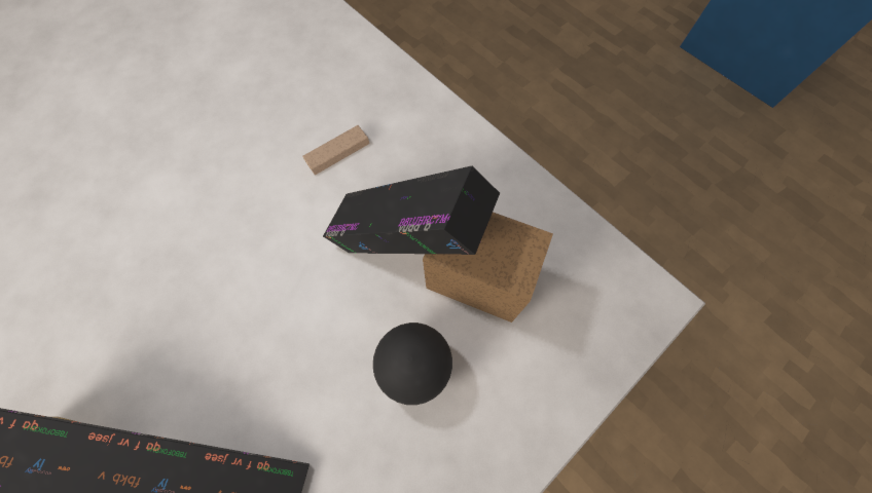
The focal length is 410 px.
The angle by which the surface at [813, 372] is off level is 0°.
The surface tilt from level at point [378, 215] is 45°.
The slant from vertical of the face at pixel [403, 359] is 81°.
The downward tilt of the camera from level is 69°.
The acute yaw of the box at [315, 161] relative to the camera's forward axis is 57°.
